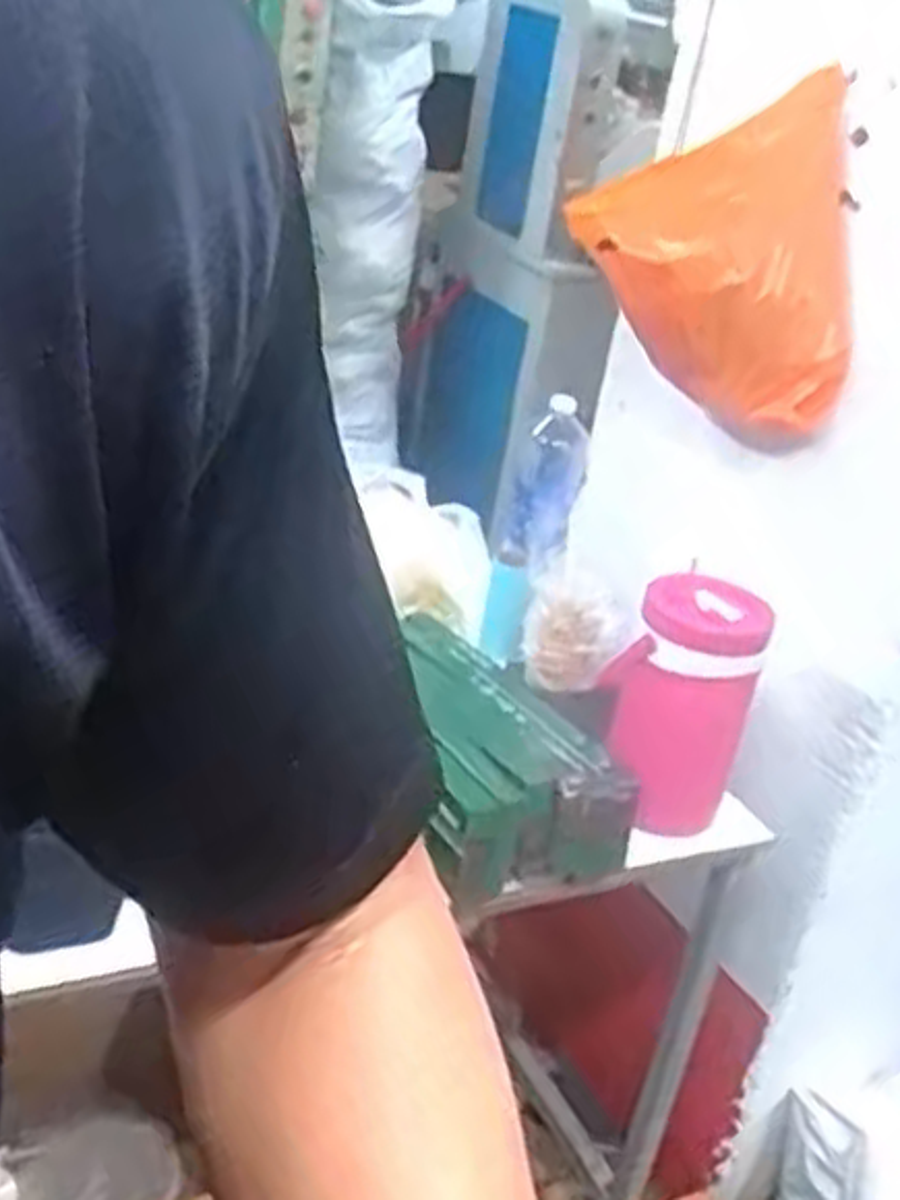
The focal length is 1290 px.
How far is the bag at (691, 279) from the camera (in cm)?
144.6
